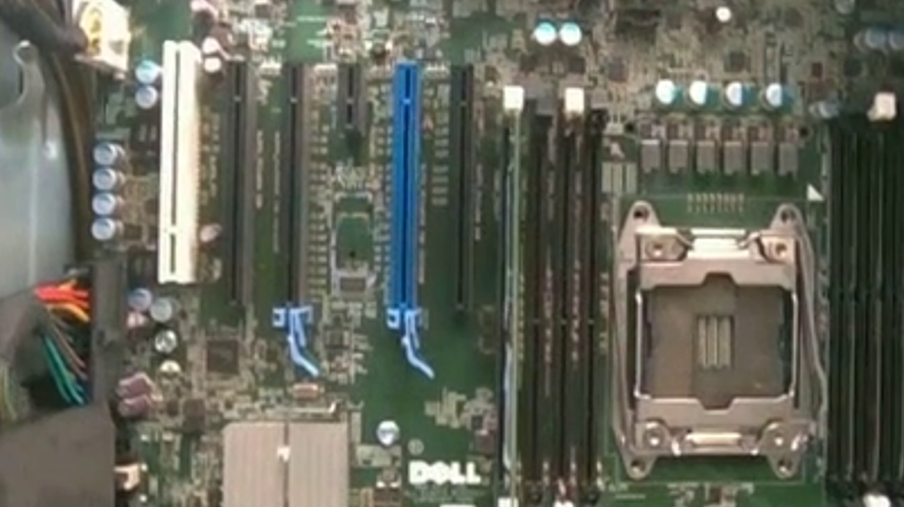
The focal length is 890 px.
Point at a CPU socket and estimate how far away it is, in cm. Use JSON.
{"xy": [711, 312], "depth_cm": 33.6}
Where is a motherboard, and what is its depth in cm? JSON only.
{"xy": [479, 233], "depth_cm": 33.6}
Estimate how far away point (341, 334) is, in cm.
33.3
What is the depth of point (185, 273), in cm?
32.1
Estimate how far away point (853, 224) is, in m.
0.340
